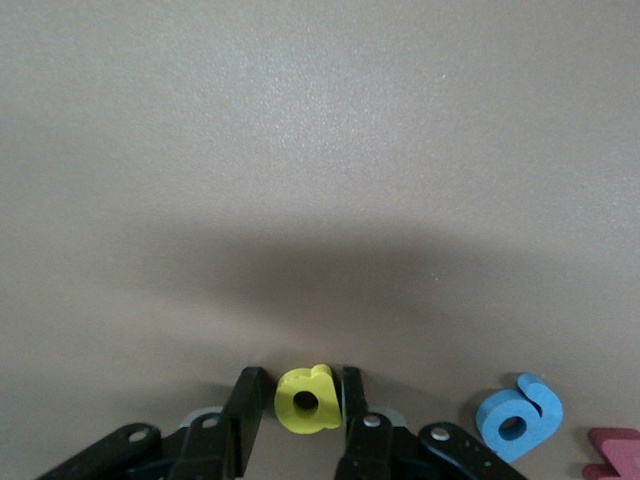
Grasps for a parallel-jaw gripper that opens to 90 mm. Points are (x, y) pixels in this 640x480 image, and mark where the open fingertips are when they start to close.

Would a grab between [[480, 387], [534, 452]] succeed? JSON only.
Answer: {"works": true}

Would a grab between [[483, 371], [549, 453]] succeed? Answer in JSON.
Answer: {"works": true}

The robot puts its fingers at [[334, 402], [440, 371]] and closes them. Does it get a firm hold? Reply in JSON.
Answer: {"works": false, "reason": "finger_hits_object"}

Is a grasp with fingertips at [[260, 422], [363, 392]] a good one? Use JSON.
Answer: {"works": true}

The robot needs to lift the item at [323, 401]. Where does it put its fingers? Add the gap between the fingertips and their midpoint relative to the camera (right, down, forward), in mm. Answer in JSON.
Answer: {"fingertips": [[250, 407], [364, 383]], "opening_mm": 47, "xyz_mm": [-6, 61, 154]}

